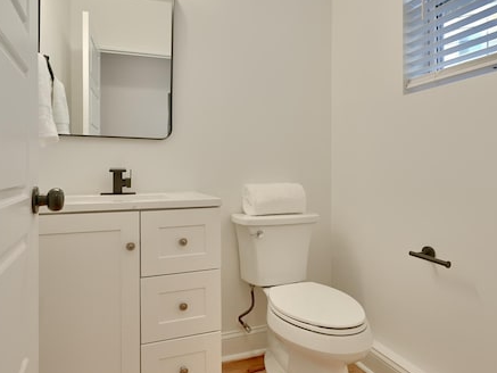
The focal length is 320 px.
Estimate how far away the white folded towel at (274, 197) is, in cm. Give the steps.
Edges: (242, 199), (306, 197)
Real size ~ 33.0 cm
Size in the image = sqrt((306 - 242)**2 + (199 - 197)**2) = 64 px
Distance from the camera = focal length * real size / size in the image = 320 * 33.0 / 64 = 165.0 cm
